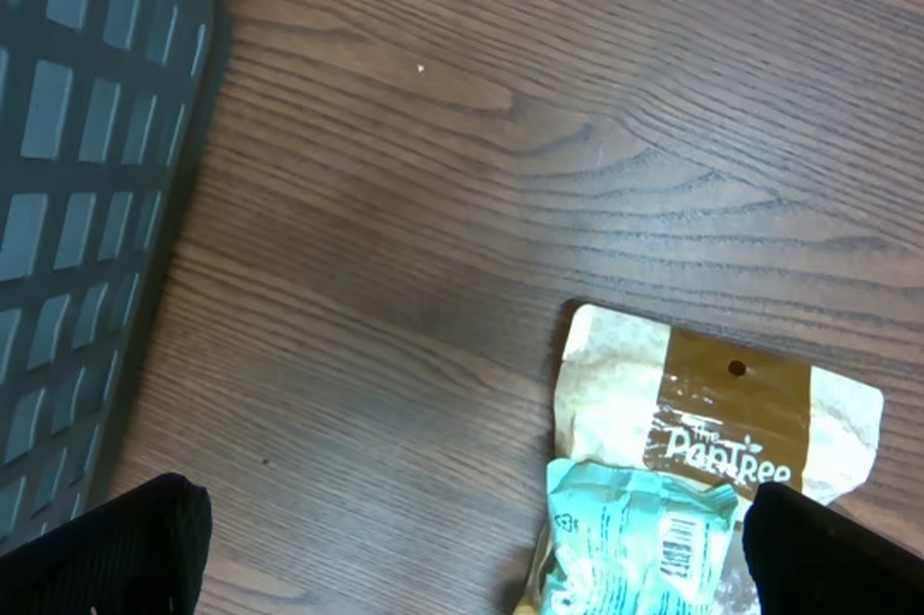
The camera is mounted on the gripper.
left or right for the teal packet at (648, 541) I'd say right.
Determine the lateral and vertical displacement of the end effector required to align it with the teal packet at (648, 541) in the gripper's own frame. You'd move 76 mm right and 119 mm down.
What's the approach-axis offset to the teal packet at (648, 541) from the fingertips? Roughly 97 mm.
